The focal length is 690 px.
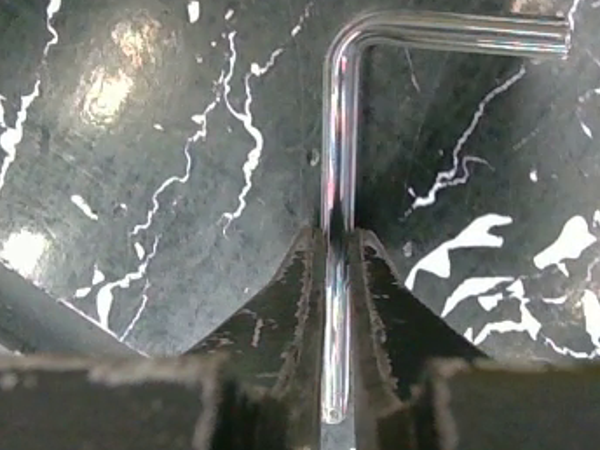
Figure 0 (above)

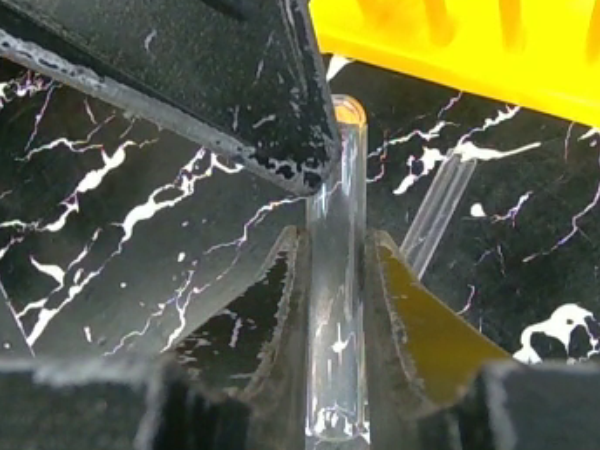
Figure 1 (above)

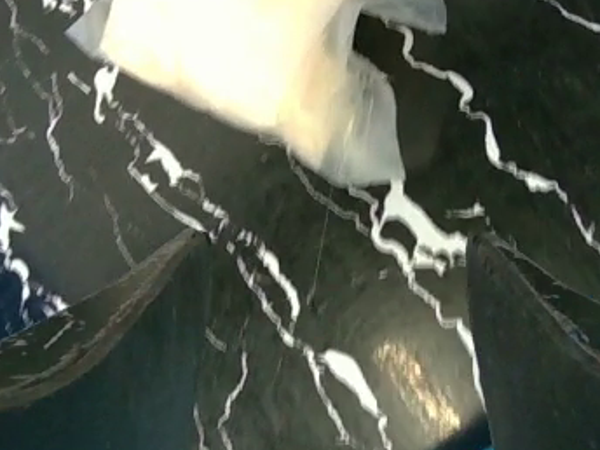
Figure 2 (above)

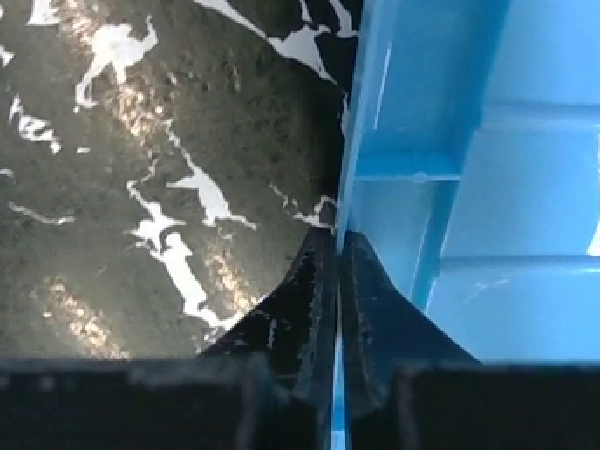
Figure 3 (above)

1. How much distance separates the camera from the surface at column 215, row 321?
The depth of the surface at column 215, row 321 is 18.3 cm.
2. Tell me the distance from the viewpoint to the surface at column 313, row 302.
The range from the camera to the surface at column 313, row 302 is 10.3 cm.
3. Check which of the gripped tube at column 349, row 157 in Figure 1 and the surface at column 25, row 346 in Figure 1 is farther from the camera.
From the camera's viewpoint, the farther of the gripped tube at column 349, row 157 in Figure 1 and the surface at column 25, row 346 in Figure 1 is the surface at column 25, row 346 in Figure 1.
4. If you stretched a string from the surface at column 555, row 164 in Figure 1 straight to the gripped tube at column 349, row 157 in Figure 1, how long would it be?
The estimated distance from the gripped tube at column 349, row 157 in Figure 1 to the surface at column 555, row 164 in Figure 1 is 16.9 cm.
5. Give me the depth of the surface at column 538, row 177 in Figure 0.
From where the picture was taken, the surface at column 538, row 177 in Figure 0 is about 14.0 cm away.
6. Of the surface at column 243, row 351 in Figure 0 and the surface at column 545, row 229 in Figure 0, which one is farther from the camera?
As for the surface at column 545, row 229 in Figure 0 and the surface at column 243, row 351 in Figure 0, the farther away is the surface at column 545, row 229 in Figure 0.
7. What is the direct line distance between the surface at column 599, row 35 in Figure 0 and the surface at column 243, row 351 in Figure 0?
The 3D distance between the surface at column 599, row 35 in Figure 0 and the surface at column 243, row 351 in Figure 0 comes to 9.2 cm.
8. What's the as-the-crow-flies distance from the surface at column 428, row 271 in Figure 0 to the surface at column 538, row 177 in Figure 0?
The direct distance between the surface at column 428, row 271 in Figure 0 and the surface at column 538, row 177 in Figure 0 works out to 3.2 cm.
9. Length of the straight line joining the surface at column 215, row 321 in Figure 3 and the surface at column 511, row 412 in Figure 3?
The surface at column 511, row 412 in Figure 3 lies at a distance from the surface at column 215, row 321 in Figure 3 of about 15.3 cm.
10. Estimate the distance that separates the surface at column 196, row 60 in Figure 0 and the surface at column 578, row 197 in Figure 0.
Going straight from the surface at column 196, row 60 in Figure 0 to the surface at column 578, row 197 in Figure 0 covers 8.6 cm.
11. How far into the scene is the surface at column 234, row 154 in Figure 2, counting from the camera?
The camera is separated from the surface at column 234, row 154 in Figure 2 by 24.0 cm.
